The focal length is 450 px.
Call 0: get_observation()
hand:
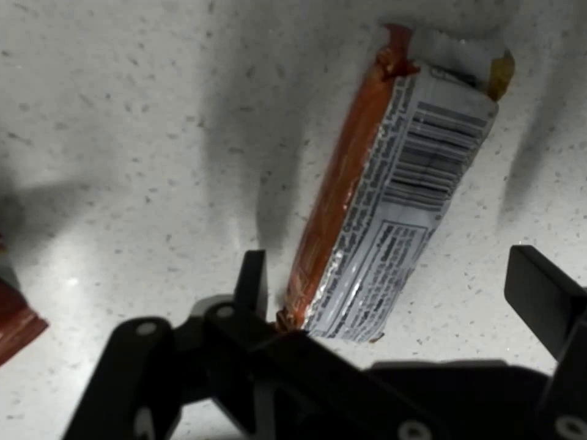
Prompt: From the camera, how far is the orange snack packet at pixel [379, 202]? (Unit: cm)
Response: 13.8 cm

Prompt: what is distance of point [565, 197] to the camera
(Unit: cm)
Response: 18.5 cm

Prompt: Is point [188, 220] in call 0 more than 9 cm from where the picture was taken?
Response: Yes

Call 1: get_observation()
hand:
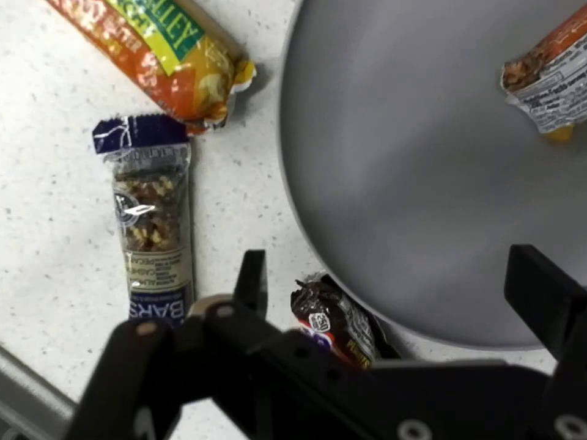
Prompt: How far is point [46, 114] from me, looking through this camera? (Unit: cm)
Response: 22.0 cm

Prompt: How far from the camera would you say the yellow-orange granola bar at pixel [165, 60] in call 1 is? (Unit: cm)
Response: 18.8 cm

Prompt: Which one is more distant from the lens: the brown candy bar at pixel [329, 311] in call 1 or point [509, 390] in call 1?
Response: The brown candy bar at pixel [329, 311] in call 1

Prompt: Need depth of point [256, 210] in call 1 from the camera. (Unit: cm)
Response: 24.0 cm

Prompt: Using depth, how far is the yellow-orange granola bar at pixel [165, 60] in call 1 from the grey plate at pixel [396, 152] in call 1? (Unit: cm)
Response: 11.8 cm

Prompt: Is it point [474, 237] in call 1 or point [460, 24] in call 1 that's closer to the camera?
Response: Point [460, 24] in call 1

